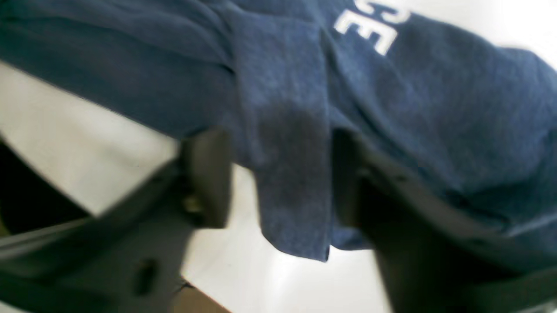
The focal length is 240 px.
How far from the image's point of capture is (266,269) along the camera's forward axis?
193 millimetres

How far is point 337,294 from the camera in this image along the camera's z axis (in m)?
0.183

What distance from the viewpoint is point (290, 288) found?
0.189 m

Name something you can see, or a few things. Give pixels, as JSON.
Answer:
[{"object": "white lettering", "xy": [374, 26]}]
